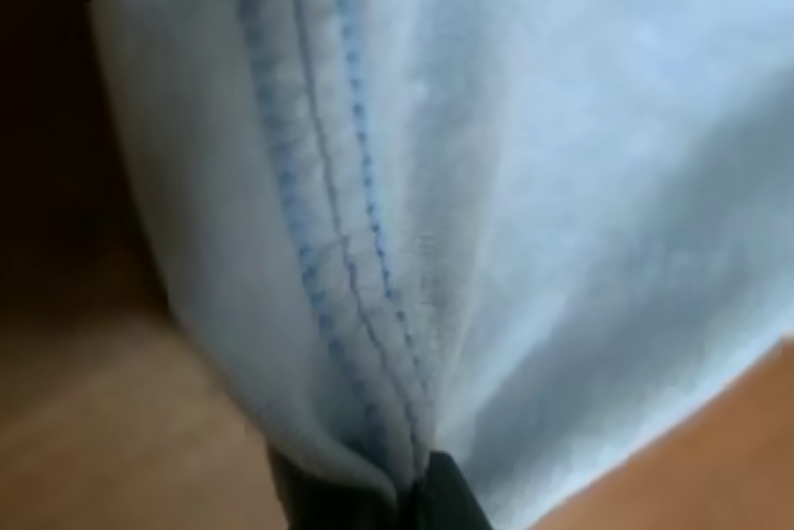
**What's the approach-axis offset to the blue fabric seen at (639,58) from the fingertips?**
0.035 metres ahead.

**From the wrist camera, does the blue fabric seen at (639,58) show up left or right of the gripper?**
That's right.

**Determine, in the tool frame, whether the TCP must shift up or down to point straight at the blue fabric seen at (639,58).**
Go up.

